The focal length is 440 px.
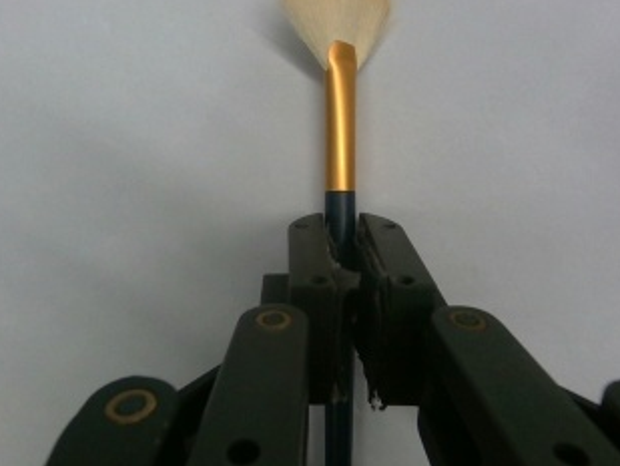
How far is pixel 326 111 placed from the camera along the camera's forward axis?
109 mm

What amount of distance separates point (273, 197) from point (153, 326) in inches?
1.82

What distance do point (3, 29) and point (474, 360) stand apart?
0.453ft

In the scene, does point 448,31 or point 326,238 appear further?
point 448,31

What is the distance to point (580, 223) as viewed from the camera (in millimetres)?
110

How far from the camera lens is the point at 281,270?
11.1 cm

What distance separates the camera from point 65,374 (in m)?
0.114

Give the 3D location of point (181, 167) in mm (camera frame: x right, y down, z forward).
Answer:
(-33, -17, 112)

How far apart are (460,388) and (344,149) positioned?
0.197ft

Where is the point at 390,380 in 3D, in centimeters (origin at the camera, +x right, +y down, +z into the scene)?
(1.5, 2.8, 8.1)

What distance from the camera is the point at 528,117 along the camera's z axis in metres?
0.109

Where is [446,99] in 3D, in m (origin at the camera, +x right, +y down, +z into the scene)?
(0.034, -0.033, 0.110)

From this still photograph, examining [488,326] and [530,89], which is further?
[530,89]

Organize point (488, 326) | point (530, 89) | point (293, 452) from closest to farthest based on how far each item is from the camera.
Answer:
point (293, 452), point (488, 326), point (530, 89)

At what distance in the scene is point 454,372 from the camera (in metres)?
0.066

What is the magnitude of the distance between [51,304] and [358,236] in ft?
0.278

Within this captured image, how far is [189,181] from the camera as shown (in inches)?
4.42

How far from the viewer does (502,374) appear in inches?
2.49

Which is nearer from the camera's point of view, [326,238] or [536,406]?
[536,406]

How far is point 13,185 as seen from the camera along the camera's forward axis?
114 millimetres

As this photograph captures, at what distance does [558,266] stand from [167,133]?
10.5 cm

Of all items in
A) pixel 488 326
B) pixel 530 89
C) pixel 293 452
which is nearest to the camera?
pixel 293 452

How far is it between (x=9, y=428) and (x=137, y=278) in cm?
5.6
